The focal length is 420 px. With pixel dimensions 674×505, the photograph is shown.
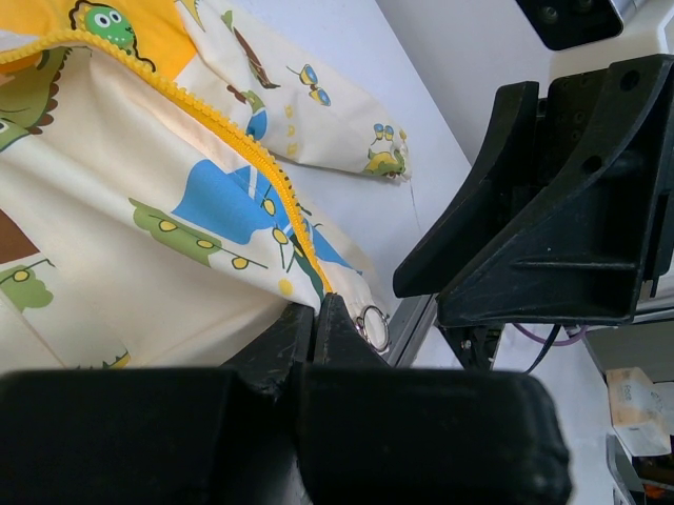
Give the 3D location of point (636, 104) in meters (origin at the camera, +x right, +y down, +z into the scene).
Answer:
(0.108, -0.055, 0.148)

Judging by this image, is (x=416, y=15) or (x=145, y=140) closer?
(x=145, y=140)

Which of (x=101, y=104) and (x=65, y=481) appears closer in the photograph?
(x=65, y=481)

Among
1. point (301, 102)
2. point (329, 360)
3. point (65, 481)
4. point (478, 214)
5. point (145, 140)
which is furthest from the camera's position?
point (301, 102)

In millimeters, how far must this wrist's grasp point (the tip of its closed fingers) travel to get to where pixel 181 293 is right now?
52

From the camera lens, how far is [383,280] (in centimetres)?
42.2

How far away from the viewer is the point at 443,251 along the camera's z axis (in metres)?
0.194

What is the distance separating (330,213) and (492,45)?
1.460 ft

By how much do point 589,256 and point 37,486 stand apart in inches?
7.48

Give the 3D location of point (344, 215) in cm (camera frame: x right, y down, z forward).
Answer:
(0.8, -4.1, 40.9)

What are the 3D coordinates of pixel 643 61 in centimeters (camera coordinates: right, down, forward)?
(11.1, -7.0, 14.8)

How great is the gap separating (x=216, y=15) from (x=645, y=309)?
3.181ft

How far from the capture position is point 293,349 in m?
0.091

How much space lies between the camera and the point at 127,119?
0.468 feet

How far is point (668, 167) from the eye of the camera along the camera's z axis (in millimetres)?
158

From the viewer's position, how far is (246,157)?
0.498ft

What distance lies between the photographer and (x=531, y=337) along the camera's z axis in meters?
0.637

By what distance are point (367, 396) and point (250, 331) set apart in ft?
0.381

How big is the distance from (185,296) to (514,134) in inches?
6.50

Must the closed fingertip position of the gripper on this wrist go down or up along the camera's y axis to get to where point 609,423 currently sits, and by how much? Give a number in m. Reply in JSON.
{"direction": "down", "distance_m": 0.403}

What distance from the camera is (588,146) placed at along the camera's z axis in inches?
6.23

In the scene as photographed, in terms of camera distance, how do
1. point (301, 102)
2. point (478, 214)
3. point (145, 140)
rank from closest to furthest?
1. point (145, 140)
2. point (478, 214)
3. point (301, 102)

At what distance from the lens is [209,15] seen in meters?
0.329

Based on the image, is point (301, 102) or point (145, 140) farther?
point (301, 102)

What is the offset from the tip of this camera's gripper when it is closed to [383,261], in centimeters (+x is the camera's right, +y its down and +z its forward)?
(5.5, -1.1, 28.3)

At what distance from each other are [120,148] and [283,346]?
10.4 cm

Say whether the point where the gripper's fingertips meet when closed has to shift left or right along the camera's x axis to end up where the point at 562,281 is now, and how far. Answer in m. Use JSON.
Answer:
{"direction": "right", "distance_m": 0.100}
